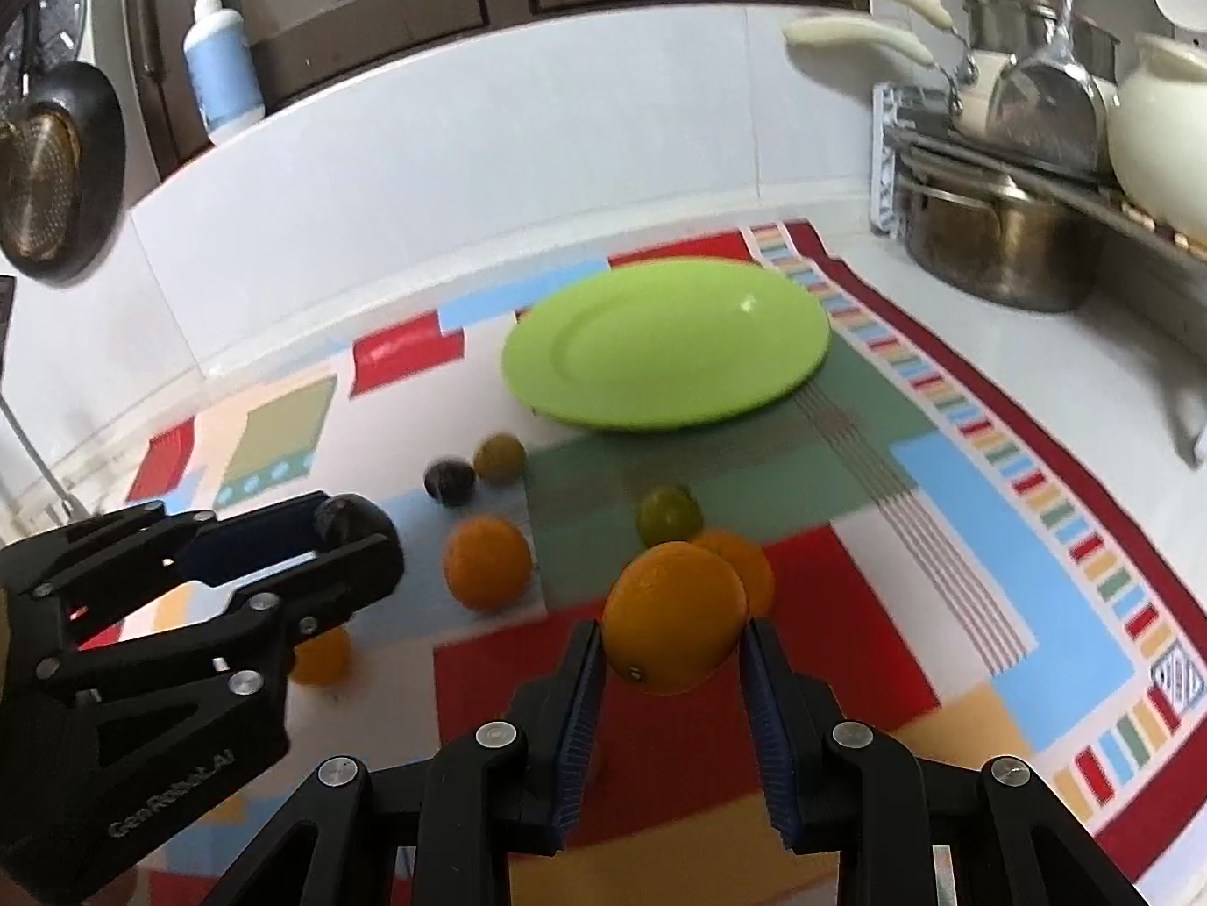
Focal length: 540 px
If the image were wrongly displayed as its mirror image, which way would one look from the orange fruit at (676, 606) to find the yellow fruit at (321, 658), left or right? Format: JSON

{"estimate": "right"}

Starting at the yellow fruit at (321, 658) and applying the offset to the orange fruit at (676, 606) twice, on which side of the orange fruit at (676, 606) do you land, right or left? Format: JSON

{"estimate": "right"}

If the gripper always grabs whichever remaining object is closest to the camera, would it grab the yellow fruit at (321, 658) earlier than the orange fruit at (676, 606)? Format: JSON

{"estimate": "no"}

